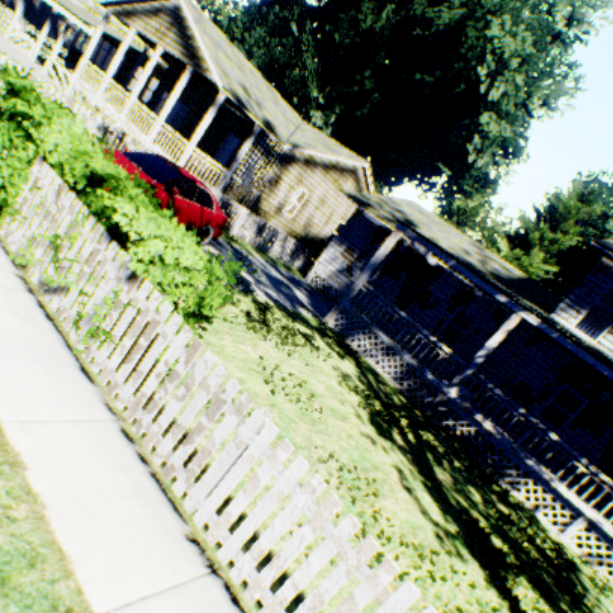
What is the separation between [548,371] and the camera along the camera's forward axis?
1886 centimetres

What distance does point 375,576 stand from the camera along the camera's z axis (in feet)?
10.7

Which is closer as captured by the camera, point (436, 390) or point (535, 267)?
point (436, 390)

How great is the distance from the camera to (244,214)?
2146cm

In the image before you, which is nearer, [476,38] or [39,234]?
[39,234]

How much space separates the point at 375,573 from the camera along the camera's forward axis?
3.26m

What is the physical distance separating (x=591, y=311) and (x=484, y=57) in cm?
3155

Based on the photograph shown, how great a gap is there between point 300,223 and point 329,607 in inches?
961

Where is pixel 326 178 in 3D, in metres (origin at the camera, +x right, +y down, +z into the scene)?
(0.96, -6.71, 26.84)

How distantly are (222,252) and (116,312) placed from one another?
11825 millimetres

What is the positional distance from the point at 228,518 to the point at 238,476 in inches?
14.7

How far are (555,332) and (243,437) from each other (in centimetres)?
1305

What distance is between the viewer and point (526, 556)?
987 cm

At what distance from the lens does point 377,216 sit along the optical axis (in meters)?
22.3

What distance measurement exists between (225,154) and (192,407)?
38221 millimetres

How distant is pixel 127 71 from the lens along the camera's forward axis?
31.4 m

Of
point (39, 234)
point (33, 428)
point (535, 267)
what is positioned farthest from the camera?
point (535, 267)

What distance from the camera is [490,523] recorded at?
997cm

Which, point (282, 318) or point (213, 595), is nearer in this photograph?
point (213, 595)

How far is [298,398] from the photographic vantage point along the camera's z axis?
8.85 metres

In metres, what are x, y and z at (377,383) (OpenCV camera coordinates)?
(2.17, 2.46, 15.02)

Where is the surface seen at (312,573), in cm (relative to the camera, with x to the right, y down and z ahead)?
(4, 203, 347)

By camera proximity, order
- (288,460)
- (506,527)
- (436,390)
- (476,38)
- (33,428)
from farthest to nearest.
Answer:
(476,38), (436,390), (506,527), (288,460), (33,428)
